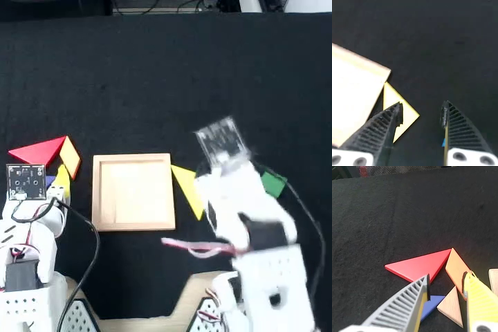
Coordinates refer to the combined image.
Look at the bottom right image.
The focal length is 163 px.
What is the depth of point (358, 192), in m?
0.35
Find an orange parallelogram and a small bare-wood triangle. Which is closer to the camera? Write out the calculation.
Orange parallelogram: pixel (457, 266), depth ≈ 20.6 cm
Small bare-wood triangle: pixel (451, 306), depth ≈ 17.9 cm
Comparison: 17.9 < 20.6
Answer: small bare-wood triangle
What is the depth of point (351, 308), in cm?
19.1
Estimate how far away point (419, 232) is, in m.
0.26
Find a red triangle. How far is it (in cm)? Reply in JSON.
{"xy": [418, 266], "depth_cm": 20.9}
